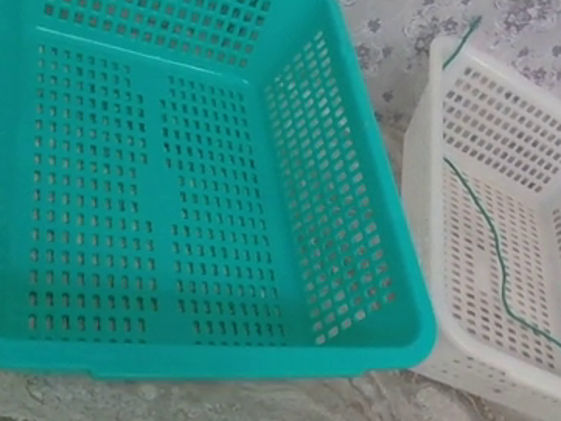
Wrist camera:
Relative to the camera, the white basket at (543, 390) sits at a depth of 37.2 centimeters.
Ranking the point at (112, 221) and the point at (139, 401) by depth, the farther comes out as the point at (112, 221).
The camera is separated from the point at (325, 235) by 44.6 centimeters.
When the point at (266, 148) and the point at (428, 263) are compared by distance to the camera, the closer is the point at (428, 263).
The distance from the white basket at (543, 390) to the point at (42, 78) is 41.6 centimeters.
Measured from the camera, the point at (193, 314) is 41.1 centimeters away.
